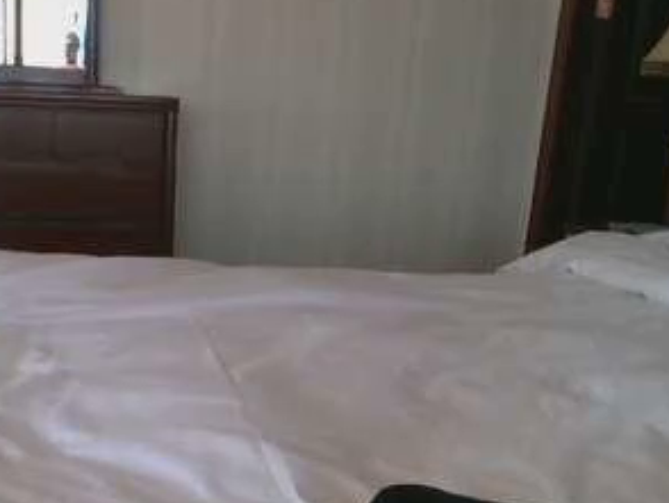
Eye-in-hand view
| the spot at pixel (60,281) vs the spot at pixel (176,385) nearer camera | The spot at pixel (176,385) |
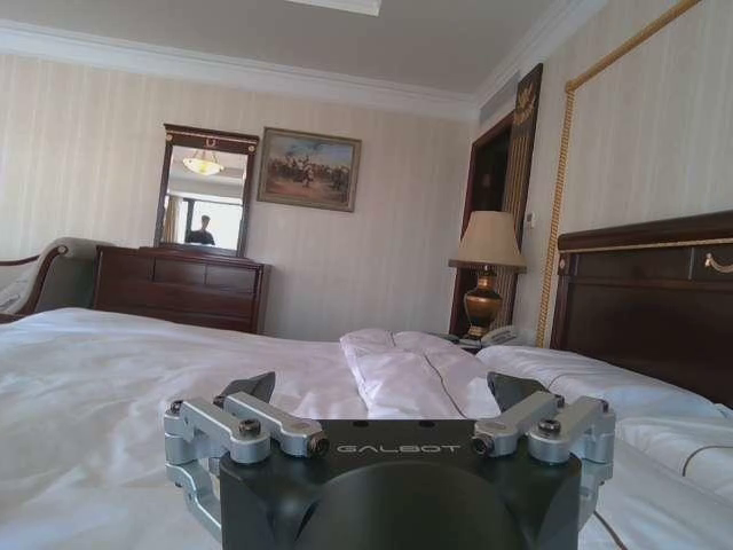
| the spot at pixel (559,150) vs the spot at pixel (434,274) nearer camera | The spot at pixel (559,150) |
